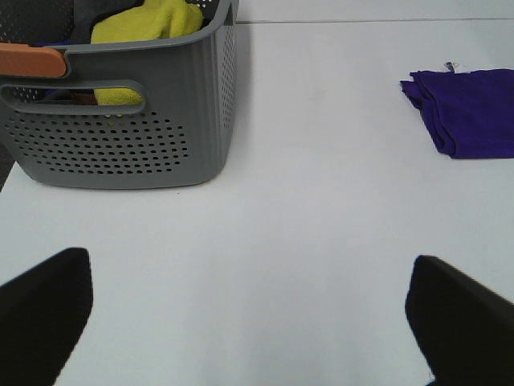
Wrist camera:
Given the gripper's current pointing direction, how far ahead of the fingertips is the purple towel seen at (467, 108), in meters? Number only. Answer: 0.356
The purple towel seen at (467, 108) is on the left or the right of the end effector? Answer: right
